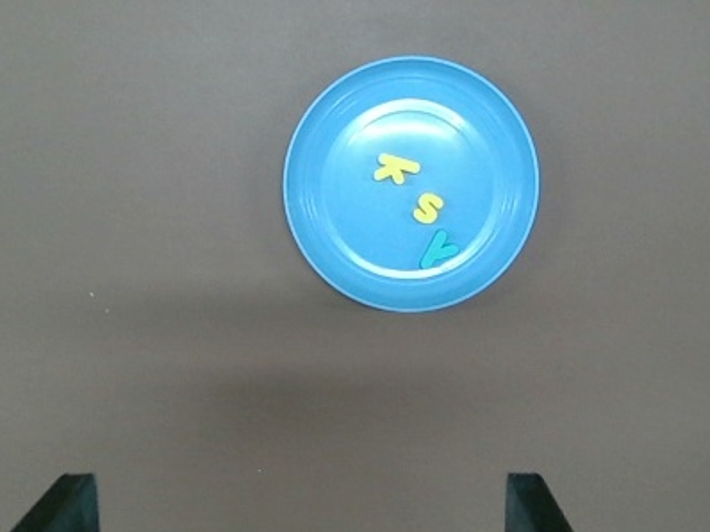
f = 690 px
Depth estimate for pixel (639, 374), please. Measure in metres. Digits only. 0.59
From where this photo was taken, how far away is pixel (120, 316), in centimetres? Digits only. 57
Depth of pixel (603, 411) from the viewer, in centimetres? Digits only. 59
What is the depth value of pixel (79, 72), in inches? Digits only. 21
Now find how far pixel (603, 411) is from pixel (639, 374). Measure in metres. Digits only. 0.04
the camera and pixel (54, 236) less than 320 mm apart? No.
